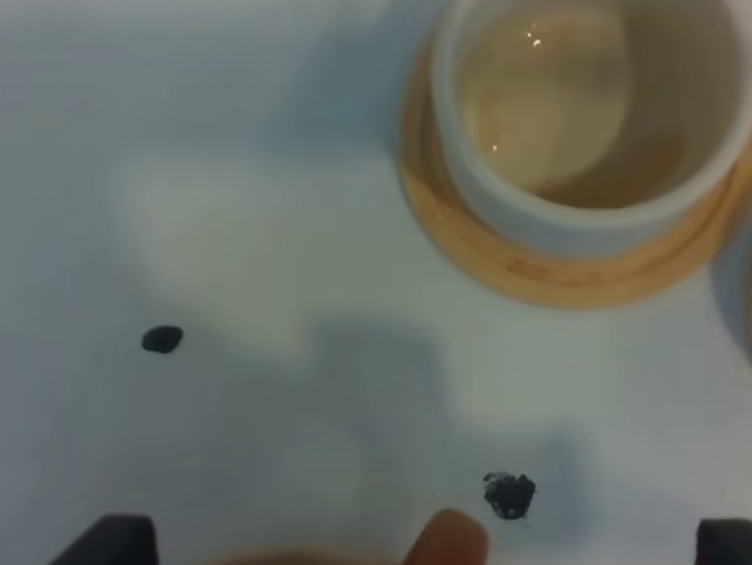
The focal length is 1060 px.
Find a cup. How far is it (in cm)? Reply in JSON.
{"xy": [633, 116], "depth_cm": 21.2}
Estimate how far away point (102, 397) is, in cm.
22.1
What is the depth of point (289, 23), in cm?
22.6
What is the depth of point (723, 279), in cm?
21.4
